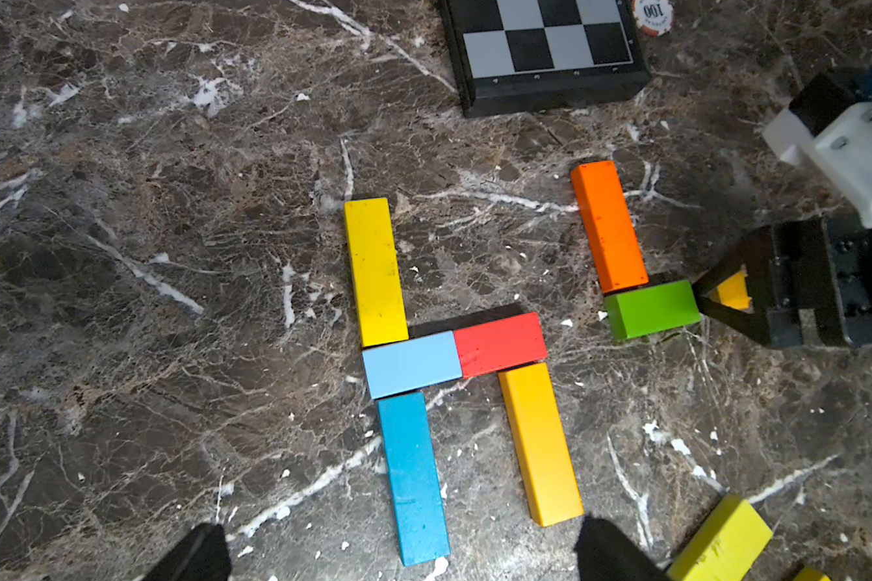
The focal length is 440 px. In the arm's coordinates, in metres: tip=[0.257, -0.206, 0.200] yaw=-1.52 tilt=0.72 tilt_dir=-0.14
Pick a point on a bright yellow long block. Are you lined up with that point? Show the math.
Bright yellow long block: pixel (370, 233)
Where the gripper would land if it went straight down: (349, 450)
Error right in the picture ≈ 0.011 m
Error up in the picture ≈ 0.129 m
Picture right, in the arm's axes = (cos(yaw), sin(yaw)) = (cos(-1.52), sin(-1.52)) = (0.051, -0.999)
Picture up, in the arm's axes = (-sin(yaw), cos(yaw)) = (0.999, 0.051)
Move = error right × picture right + error up × picture up = 0.011 × (0.051, -0.999) + 0.129 × (0.999, 0.051) = (0.129, -0.004) m
New position = tip + move = (0.257, -0.206) + (0.129, -0.004) = (0.386, -0.210) m
Length of the move = √(0.129² + (-0.004)²) = 0.129 m
Lined up (within 0.02 m)? 0.129 ≥ 0.02, so no
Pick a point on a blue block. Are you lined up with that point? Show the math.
Blue block: pixel (404, 418)
Where the gripper would land if it went straight down: (349, 450)
Error right in the picture ≈ 0.032 m
Error up in the picture ≈ 0.018 m
Picture right, in the arm's axes = (cos(yaw), sin(yaw)) = (cos(-1.52), sin(-1.52)) = (0.051, -0.999)
Picture up, in the arm's axes = (-sin(yaw), cos(yaw)) = (0.999, 0.051)
Move = error right × picture right + error up × picture up = 0.032 × (0.051, -0.999) + 0.018 × (0.999, 0.051) = (0.020, -0.031) m
New position = tip + move = (0.257, -0.206) + (0.020, -0.031) = (0.277, -0.237) m
Length of the move = √(0.020² + (-0.031)²) = 0.037 m
Lined up (within 0.02 m)? 0.037 ≥ 0.02, so no
